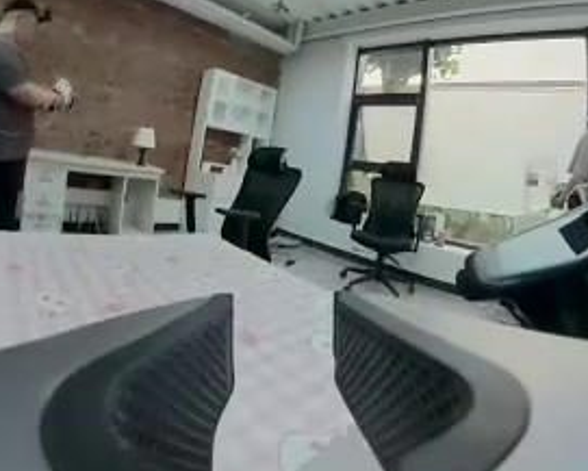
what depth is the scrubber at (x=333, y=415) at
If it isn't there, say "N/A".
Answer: N/A
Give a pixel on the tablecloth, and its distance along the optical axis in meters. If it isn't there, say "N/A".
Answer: (x=81, y=265), 0.62 metres
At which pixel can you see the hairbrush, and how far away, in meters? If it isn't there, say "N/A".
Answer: N/A
